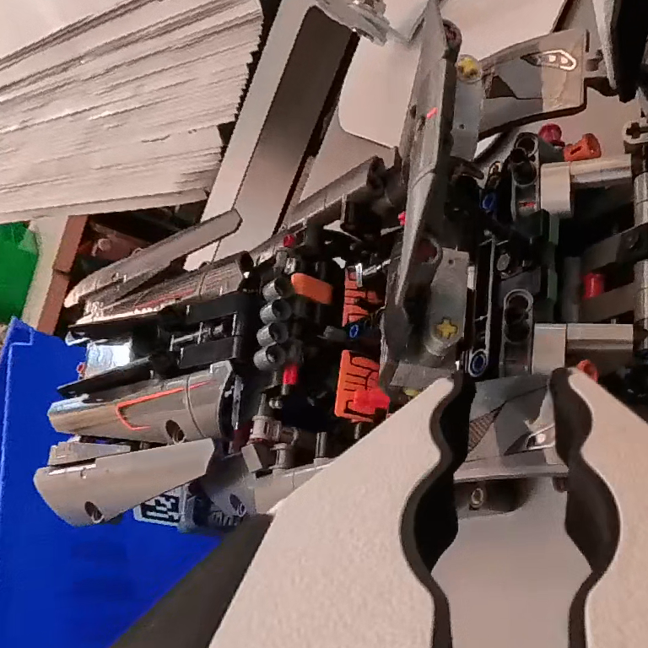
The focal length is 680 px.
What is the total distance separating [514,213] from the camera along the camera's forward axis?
178 mm

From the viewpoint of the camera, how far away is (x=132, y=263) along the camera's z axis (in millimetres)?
314

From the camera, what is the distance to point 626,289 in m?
0.165

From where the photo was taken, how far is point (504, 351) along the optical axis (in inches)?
6.24

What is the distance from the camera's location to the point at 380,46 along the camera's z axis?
378 mm

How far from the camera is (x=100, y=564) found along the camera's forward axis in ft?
1.076

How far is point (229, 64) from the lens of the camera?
0.194 meters

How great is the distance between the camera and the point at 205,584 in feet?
0.280

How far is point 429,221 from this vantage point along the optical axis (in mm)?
139
